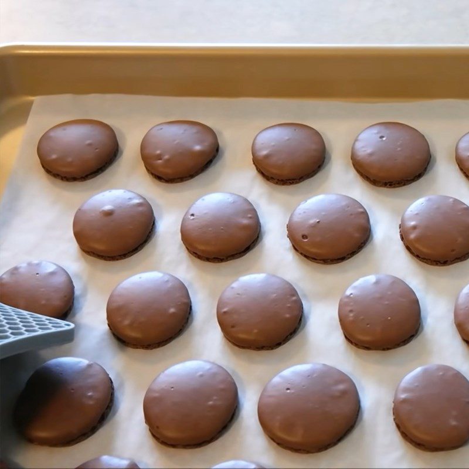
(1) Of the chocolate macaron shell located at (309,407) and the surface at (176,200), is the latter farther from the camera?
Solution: yes
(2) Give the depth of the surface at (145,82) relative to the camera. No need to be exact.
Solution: 58 centimetres
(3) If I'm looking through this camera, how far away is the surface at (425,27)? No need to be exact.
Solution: 60 centimetres
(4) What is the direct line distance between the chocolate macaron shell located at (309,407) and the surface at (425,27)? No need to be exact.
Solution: 25 centimetres
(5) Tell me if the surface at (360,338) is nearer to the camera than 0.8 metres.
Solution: yes
